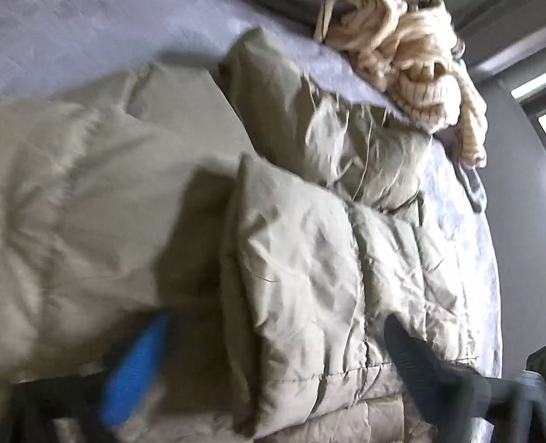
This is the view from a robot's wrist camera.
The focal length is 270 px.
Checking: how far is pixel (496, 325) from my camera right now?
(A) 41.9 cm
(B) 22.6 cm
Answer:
(A) 41.9 cm
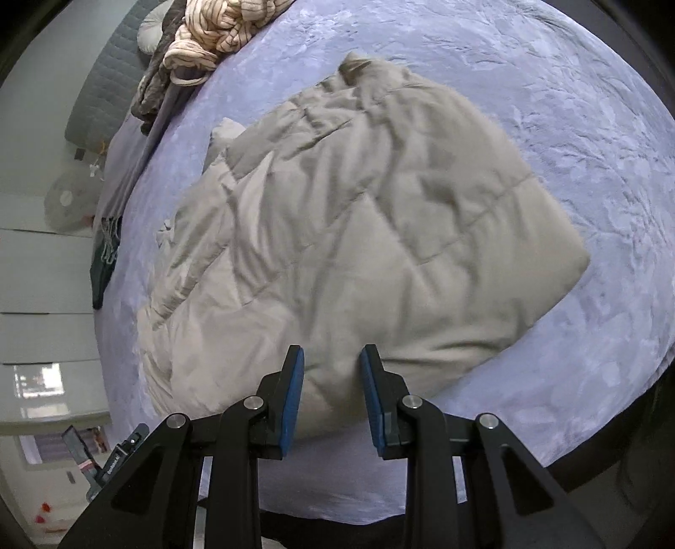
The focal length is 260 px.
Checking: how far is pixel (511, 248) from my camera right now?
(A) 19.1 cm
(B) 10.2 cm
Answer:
(B) 10.2 cm
